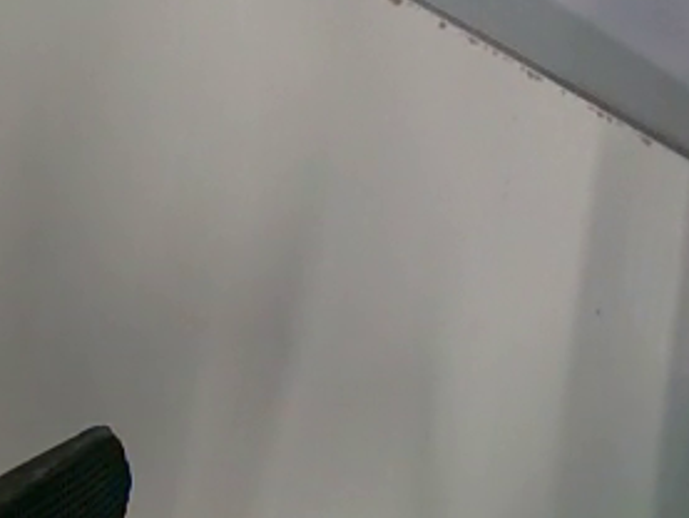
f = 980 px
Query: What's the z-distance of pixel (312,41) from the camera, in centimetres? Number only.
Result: 23.4
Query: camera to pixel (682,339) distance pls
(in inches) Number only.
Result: 11.3
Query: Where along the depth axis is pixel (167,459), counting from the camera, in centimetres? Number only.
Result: 19.9
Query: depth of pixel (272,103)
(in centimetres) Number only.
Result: 22.6
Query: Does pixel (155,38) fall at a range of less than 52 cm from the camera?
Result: Yes
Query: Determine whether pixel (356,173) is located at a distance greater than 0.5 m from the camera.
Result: No
